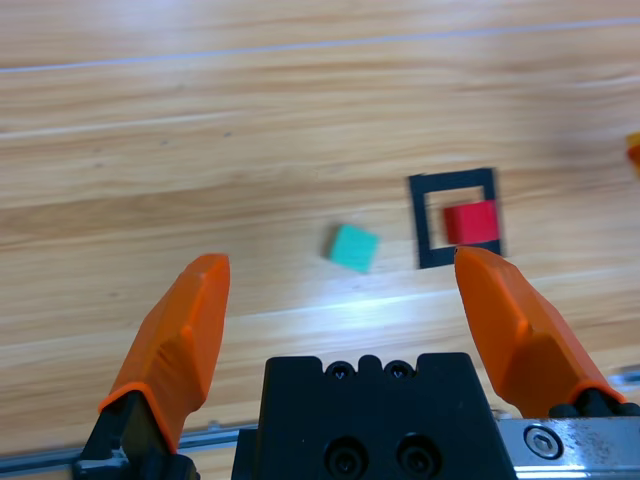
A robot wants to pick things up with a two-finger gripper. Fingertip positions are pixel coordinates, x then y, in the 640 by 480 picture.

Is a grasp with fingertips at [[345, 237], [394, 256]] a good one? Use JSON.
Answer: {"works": false, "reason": "finger_hits_object"}

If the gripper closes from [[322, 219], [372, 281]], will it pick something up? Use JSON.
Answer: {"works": true}

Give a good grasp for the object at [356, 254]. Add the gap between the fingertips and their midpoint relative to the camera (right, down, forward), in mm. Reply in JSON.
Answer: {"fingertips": [[322, 238], [378, 258]], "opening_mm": 63, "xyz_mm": [33, 6, 418]}

